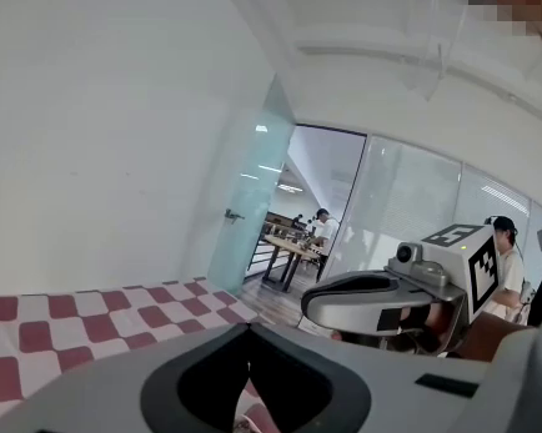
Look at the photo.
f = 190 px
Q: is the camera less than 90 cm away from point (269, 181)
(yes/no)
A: No
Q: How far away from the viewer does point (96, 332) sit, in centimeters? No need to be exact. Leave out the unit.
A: 24
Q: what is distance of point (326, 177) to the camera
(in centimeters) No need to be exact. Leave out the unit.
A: 282
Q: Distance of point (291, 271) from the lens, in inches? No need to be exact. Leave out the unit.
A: 130
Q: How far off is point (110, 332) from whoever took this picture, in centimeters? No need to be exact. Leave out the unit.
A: 26
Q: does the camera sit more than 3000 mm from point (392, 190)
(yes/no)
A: No
